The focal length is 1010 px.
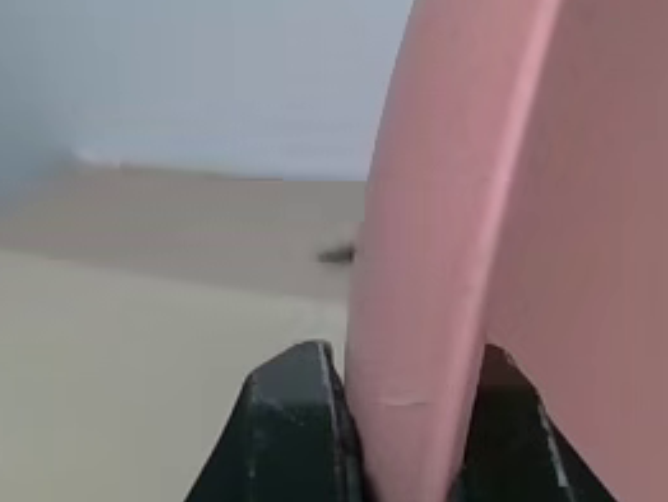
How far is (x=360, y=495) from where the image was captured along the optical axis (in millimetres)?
66

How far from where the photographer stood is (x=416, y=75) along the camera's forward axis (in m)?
0.07

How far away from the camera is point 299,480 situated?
0.217ft

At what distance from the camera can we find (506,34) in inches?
2.68

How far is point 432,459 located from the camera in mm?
67

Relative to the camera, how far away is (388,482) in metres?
0.07

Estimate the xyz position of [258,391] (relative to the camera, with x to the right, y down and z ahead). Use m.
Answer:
(-0.006, 0.010, 0.074)

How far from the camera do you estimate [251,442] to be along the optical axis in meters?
0.07

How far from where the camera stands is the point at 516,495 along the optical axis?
0.217 feet

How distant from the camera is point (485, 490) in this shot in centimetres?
6.6

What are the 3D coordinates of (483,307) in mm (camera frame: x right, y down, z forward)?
(10, 4, 66)
